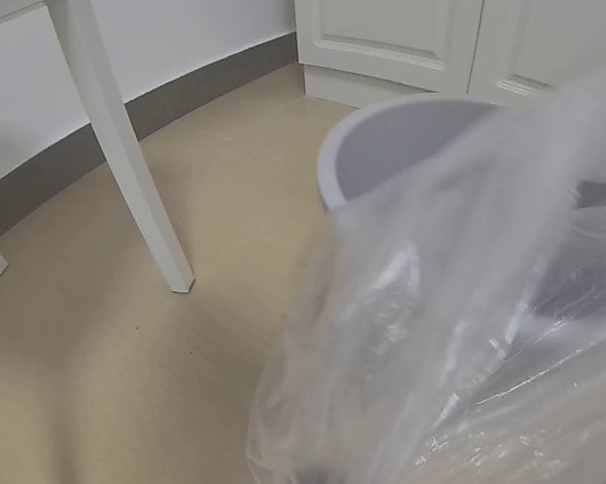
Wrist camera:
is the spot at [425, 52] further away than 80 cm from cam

no

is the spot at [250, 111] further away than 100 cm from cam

no

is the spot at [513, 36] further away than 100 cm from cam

no

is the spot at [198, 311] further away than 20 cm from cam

yes

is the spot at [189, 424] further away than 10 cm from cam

yes

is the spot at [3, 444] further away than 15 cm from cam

yes

